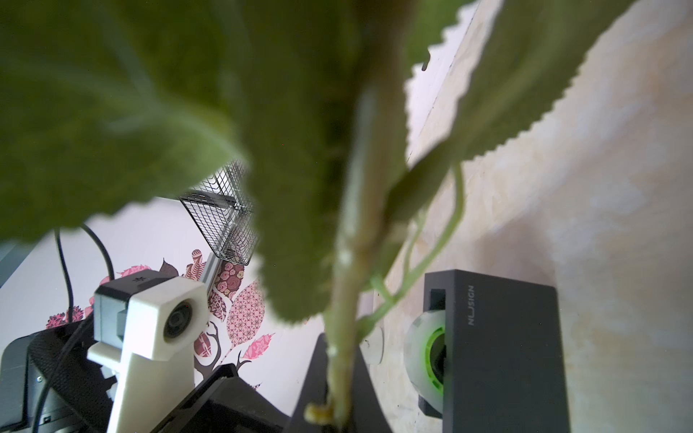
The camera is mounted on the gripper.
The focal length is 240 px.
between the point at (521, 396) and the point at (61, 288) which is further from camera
The point at (61, 288)

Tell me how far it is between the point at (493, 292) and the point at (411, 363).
About 0.063 m

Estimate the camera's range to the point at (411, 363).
About 0.148 m

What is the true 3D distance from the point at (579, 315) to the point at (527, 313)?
About 0.021 m

